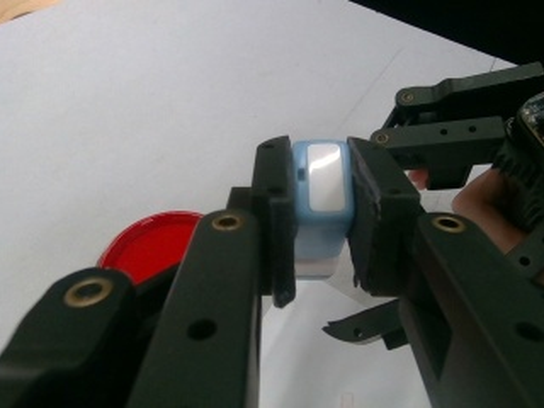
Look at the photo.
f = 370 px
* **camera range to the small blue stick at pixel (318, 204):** 0.10m
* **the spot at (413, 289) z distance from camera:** 0.08m
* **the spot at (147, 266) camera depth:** 0.19m
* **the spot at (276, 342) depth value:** 0.19m
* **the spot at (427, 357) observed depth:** 0.07m
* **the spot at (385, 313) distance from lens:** 0.12m
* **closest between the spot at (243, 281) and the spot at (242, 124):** the spot at (243, 281)
